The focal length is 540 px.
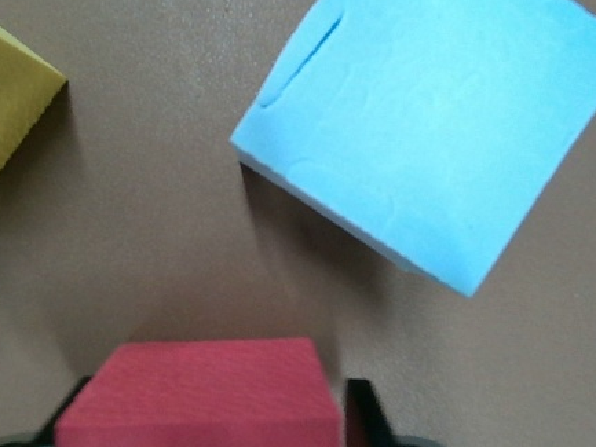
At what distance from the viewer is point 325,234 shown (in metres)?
0.168

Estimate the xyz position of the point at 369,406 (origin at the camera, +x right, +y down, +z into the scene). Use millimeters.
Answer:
(18, 48, 140)

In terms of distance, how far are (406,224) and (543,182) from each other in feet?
0.094

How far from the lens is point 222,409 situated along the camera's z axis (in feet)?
0.373

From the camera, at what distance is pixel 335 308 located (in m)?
0.170

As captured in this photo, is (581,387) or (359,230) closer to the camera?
(359,230)

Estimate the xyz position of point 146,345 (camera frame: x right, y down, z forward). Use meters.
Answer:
(-0.047, 0.038, 0.163)

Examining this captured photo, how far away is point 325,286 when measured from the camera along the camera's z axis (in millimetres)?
170

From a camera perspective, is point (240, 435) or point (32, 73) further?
point (32, 73)

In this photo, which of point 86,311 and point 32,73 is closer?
point 32,73

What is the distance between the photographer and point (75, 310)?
0.536 ft

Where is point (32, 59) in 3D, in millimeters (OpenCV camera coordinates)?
(-69, -43, 133)

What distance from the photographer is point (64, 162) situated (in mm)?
160

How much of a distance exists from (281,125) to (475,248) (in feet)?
0.152

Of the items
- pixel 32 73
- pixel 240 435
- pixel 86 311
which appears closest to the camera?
pixel 240 435

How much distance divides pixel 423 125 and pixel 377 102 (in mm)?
10

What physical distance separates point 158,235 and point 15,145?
0.052 metres

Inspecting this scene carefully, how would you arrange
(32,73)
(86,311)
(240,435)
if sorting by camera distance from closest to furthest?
(240,435)
(32,73)
(86,311)

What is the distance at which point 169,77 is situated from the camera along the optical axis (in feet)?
0.529

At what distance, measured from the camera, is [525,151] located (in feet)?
0.360

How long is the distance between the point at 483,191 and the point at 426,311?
0.236 ft

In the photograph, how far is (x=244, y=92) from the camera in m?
0.163

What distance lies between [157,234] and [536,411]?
0.135 metres
